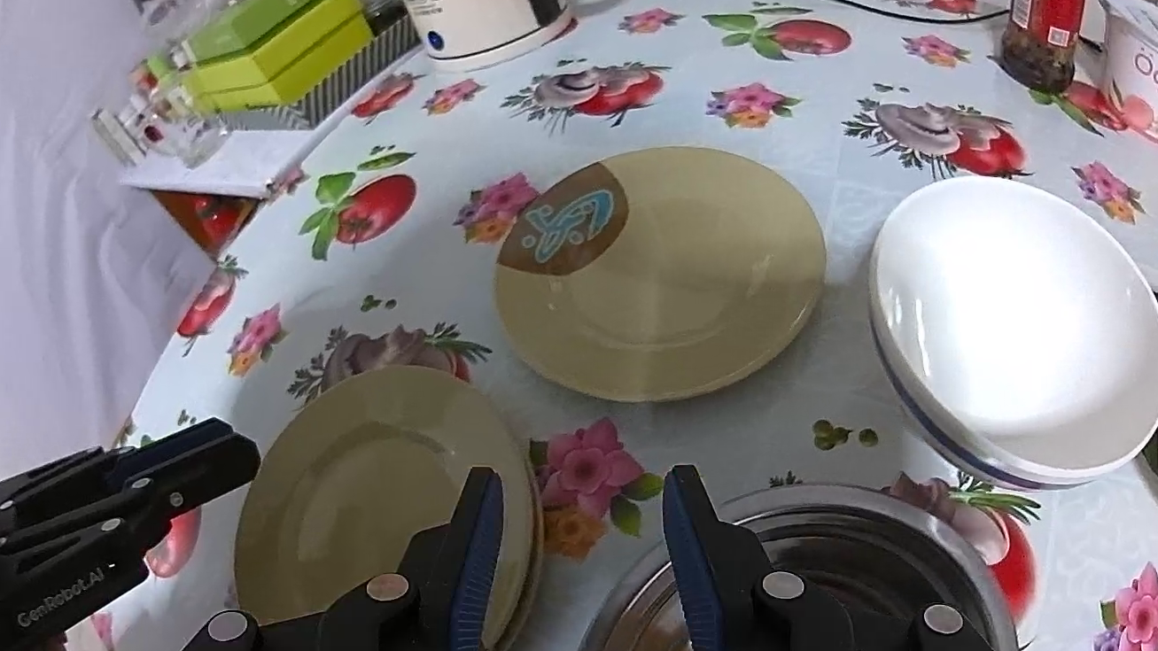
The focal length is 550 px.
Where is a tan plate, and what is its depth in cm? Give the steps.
Pixel: (664, 272)
Endpoints: (497, 307), (823, 242)
Apparent size = √((823 − 497)² + (307 − 242)²) = 332 px
Actual size ≈ 14.7 cm
Depth = focal length × actual size / apparent size = 550 × 14.7 / 332 = 24.4 cm
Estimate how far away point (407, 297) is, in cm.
29.2
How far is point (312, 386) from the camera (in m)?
0.276
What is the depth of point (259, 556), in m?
0.209
